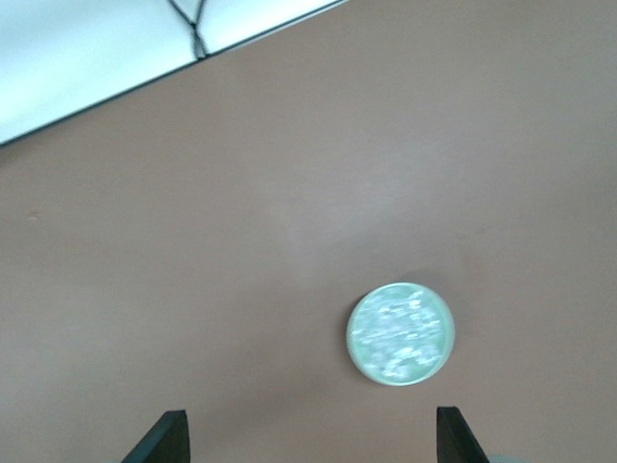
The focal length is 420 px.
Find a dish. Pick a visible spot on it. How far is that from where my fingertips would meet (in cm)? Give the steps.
Where the fingertips would meet: pixel (313, 415), depth ≈ 16.4 cm
Dish: pixel (361, 365), depth ≈ 54.9 cm
Ahead = object depth - fingertip depth = 54.9 - 16.4 = 38.5 cm
Right of the fingertips ≈ 3.7 cm
Down from the fingertips ≈ 7.5 cm
Straight-line distance = √(ahead² + right² + down²) = √(38.5² + 3.7² + 7.5²) = 39.4 cm
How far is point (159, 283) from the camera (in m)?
0.579
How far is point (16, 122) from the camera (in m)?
0.555
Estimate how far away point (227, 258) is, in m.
0.583
